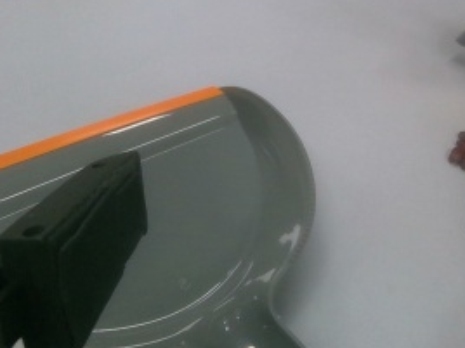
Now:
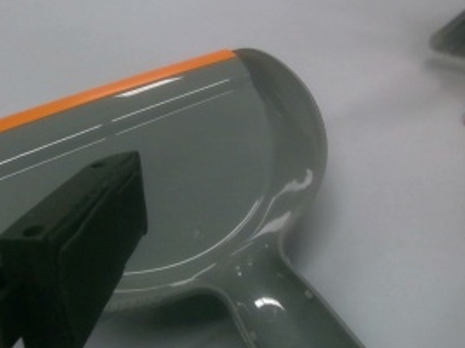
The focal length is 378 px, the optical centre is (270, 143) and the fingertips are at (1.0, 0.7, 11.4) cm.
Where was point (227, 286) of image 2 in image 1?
[213, 343]
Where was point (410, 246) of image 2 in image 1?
[399, 291]
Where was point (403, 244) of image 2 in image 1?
[392, 290]
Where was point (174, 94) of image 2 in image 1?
[163, 132]
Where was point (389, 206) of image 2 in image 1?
[377, 250]
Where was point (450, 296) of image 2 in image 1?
[440, 344]
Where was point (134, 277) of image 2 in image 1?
[109, 335]
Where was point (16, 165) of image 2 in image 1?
out of view
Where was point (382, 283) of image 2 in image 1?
[373, 333]
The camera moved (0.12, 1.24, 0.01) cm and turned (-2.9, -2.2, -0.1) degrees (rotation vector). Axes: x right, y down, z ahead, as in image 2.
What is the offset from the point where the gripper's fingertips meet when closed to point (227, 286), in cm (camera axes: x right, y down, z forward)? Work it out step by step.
Same point in image 1: (213, 343)
Lens distortion: small, but the point shifts too little to triangulate reliably
Estimated depth ≈ 15.4 cm
Right of the camera = (x − centre x) × depth / focal length = (227 − 270) × 15.4 / 378 = -1.8 cm
Down from the camera = (y − centre y) × depth / focal length = (286 − 143) × 15.4 / 378 = 5.8 cm
From the fingertips = (right, down, depth) − fingertips = (-1.8, 5.8, 15.4) − (1.0, 0.7, 11.4) = (-2.8, 5.1, 4.0) cm
Between the fingers? no
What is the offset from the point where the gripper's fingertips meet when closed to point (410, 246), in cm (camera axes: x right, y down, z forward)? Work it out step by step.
Same point in image 1: (399, 291)
Lens distortion: small
Without the rotation = (399, 291) rotated by (2.9, 2.2, 0.1) degrees = (413, 271)
Disparity in y = 271 − 246 = 25 px
Pixels from centre = 271 − 143 = 128 px
Depth = (focal length × move down − pixels from centre × move ahead) / disparity = (378 × 1.24 − 128 × 0.01) / 25 = (468.72 − 1.28) / 25 = 467.44 / 25 = 18.7 cm
Right of the camera = (x − centre x) × depth / focal length = (410 − 270) × 18.7 / 378 = 6.9 cm
Down from the camera = (y − centre y) × depth / focal length = (246 − 143) × 18.7 / 378 = 5.1 cm
From the fingertips = (right, down, depth) − fingertips = (6.9, 5.1, 18.7) − (1.0, 0.7, 11.4) = (5.9, 4.4, 7.3) cm
Between the fingers? no
